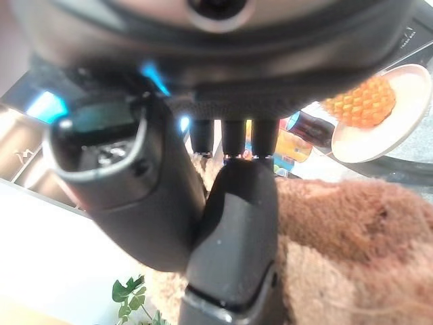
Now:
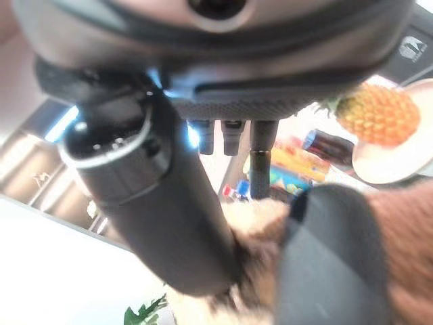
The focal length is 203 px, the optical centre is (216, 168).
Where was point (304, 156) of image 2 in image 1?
[288, 137]
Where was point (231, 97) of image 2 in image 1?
on the gripper
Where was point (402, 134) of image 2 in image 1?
[378, 117]
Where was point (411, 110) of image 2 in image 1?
[387, 94]
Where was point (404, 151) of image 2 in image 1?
[378, 133]
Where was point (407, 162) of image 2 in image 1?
[379, 144]
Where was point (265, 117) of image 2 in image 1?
on the gripper
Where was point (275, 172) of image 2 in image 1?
hidden
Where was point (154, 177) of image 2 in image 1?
moved
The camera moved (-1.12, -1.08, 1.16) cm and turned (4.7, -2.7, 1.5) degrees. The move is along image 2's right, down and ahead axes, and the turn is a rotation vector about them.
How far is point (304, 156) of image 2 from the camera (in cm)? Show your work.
Match in image 1: (288, 137)
Lens distortion: small
With the camera's turn undone = (288, 137) rotated by (-4.7, 2.7, -1.5) degrees = (298, 151)
Parallax in x = 298 - 304 = -6 px, too small to triangulate
Depth by eye ≈ 52.0 cm
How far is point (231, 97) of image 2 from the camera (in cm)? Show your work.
Match in image 1: it moves with the camera, so can't triangulate
Depth by eye ≈ 6.1 cm
